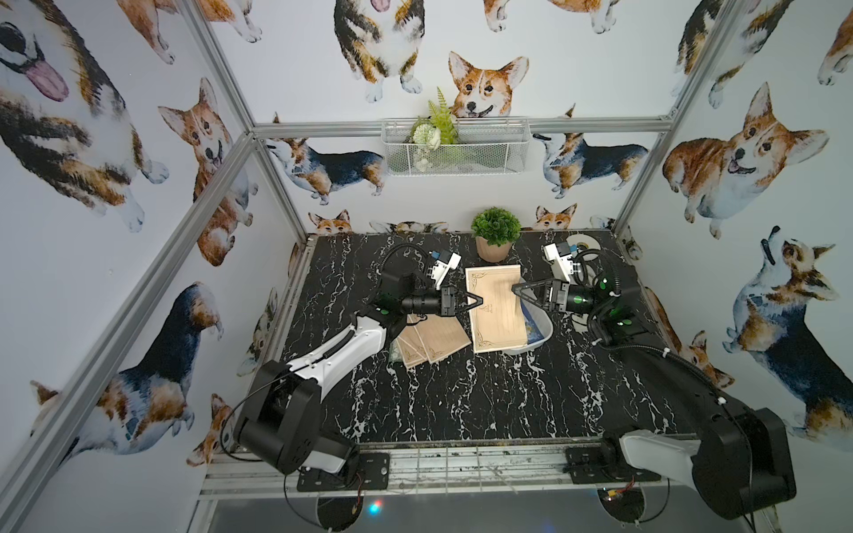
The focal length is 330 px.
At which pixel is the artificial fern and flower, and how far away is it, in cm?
(428, 135), 83.7 cm
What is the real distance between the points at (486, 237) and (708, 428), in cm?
70.6
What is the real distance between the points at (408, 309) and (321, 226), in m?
0.720
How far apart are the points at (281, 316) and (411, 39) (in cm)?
88.2
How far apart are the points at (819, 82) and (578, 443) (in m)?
0.867
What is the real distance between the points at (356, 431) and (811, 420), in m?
0.928
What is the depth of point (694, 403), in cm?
46.0
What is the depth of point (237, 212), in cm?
88.1
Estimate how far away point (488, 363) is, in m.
0.917
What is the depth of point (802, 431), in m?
0.636
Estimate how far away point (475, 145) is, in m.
0.858
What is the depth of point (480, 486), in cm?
73.7
